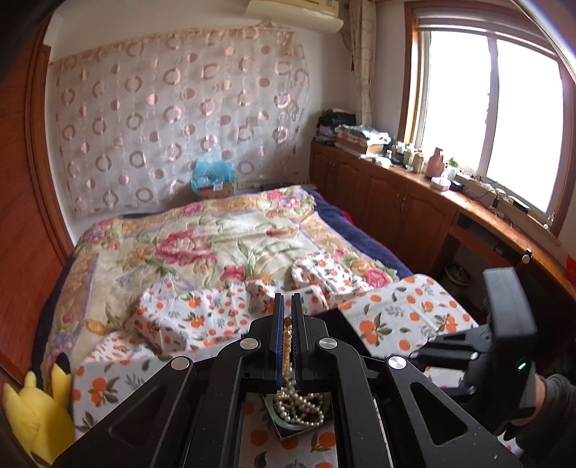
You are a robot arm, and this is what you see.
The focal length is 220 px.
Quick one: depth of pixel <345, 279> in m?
0.79 m

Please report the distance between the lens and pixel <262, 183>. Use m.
1.99 m

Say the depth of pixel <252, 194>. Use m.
1.31 m

